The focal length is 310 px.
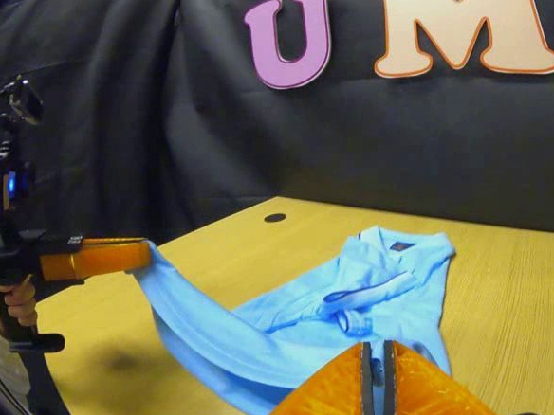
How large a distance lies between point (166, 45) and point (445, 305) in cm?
123.4

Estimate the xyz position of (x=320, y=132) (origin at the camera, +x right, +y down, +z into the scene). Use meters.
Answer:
(0.093, -0.198, 0.684)

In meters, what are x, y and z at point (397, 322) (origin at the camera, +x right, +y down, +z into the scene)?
(0.126, 0.147, 0.297)

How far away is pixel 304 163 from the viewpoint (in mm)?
753

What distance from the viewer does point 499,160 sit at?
439 millimetres

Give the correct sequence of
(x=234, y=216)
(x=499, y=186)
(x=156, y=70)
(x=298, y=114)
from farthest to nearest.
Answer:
(x=156, y=70)
(x=234, y=216)
(x=298, y=114)
(x=499, y=186)

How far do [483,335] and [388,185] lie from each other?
0.439 meters

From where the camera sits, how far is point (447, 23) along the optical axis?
0.407 m

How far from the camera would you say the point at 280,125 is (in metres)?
0.755

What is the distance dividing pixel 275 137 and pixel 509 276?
647 mm

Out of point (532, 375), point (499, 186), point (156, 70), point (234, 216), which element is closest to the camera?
point (532, 375)

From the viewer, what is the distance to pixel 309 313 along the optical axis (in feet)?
1.183

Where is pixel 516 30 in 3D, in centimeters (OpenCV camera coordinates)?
(38.1, -37.6, 32.4)

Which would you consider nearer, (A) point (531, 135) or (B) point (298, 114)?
(A) point (531, 135)

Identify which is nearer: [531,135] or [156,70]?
[531,135]

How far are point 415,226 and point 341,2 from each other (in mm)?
595

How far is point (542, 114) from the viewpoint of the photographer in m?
0.351

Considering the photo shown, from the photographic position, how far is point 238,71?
2.579 feet

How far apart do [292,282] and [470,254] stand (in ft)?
0.958

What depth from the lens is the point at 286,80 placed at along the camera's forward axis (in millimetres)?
688

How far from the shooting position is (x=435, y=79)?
46.6cm

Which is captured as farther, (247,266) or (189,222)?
(189,222)

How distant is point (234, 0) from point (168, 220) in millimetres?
861
